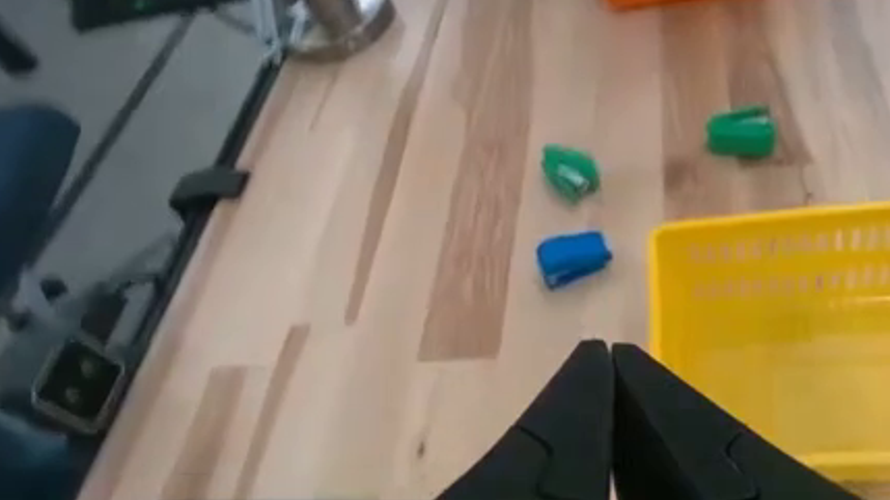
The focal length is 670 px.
If the gripper's fingertips can go 10 cm, is the yellow basket at pixel <870, 322> close enough to reach in a straight line?
A) No
B) Yes
Answer:
A
Which horizontal direction does the blue stapler take toward the yellow basket at pixel <870, 322> in this image, right or left?
A) left
B) right
Answer:
B
